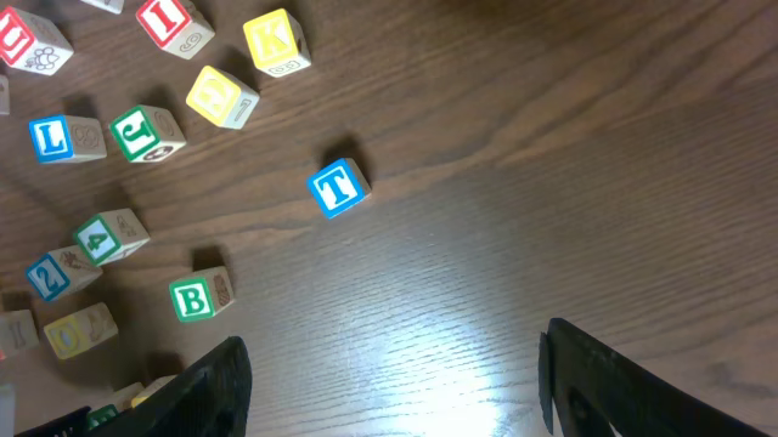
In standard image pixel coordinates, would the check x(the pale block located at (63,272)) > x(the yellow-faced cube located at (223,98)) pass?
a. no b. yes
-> a.
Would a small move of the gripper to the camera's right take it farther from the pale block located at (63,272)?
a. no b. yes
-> b.
